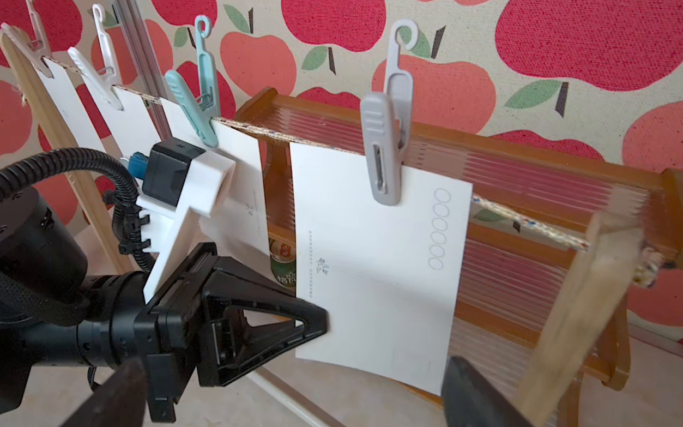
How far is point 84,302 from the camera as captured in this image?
0.643 ft

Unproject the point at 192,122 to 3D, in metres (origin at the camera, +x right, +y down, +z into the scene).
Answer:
(-0.098, -0.055, 0.224)

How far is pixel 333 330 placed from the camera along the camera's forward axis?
251 millimetres

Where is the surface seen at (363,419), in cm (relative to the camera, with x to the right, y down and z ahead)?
(2.4, 25.9, 54.2)

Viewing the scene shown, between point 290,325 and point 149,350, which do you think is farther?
point 290,325

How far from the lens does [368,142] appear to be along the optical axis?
0.165 meters

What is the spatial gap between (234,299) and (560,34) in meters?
0.495

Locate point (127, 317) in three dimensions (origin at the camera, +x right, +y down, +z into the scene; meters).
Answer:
(-0.126, 0.056, 0.206)

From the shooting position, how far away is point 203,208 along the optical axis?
20.2 cm

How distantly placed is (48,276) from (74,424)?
0.152 meters

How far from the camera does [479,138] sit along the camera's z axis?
0.473 meters

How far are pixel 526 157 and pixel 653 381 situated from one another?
0.363 metres

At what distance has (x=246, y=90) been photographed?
2.439 feet

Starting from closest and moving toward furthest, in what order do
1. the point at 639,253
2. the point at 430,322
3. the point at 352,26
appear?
the point at 639,253 < the point at 430,322 < the point at 352,26

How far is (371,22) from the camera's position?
55.5 centimetres

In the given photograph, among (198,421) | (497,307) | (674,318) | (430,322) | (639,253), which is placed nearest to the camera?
(639,253)

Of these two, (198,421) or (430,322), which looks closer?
(430,322)

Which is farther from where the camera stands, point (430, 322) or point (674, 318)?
point (674, 318)

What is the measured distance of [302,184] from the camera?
21.8cm

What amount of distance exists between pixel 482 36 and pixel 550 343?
1.451 feet

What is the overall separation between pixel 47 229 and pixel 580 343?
259 mm

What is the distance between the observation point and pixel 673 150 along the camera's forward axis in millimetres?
511

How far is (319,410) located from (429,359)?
1.166ft
